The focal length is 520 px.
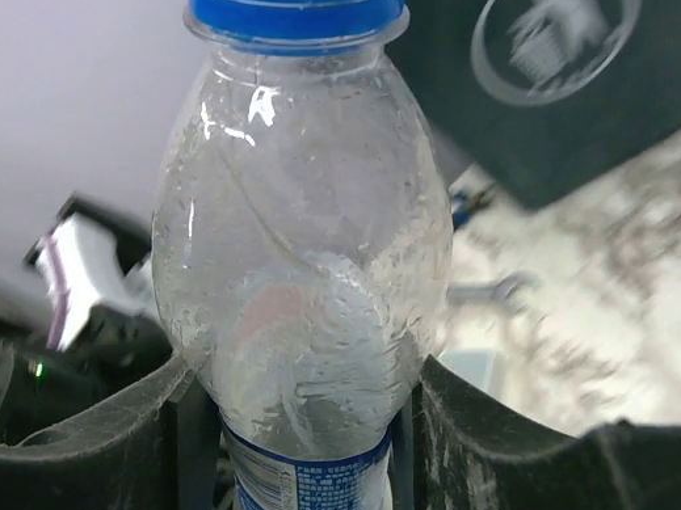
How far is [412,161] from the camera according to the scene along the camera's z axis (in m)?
0.085

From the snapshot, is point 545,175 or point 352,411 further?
point 545,175

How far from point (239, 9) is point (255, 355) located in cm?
5.4

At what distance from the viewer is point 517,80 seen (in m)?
0.481

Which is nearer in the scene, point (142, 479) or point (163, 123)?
point (142, 479)

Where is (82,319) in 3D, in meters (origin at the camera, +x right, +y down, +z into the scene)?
(-0.206, 0.051, 0.402)

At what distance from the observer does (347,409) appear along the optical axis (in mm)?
93

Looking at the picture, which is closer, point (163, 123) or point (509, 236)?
point (509, 236)

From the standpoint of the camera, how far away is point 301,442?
96 millimetres

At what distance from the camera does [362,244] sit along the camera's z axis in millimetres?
82

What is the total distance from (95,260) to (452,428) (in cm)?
47.3

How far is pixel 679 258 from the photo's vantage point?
45.7 cm

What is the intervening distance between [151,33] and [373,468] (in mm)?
659

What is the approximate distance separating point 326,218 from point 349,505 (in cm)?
6.7

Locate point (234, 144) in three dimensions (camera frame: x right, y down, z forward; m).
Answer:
(-0.016, -0.017, 0.078)

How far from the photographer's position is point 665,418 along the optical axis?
39.2cm

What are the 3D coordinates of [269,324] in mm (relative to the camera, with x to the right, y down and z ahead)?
(-12, 11, 84)

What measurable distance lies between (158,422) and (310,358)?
0.027 metres

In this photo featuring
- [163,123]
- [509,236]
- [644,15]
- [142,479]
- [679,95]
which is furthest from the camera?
[163,123]

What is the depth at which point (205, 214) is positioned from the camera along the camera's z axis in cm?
8.2

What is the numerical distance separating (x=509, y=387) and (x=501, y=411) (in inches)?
18.02

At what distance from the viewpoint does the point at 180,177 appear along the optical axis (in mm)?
85

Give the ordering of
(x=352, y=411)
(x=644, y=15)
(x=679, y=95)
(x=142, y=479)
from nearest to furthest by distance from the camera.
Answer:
1. (x=142, y=479)
2. (x=352, y=411)
3. (x=644, y=15)
4. (x=679, y=95)
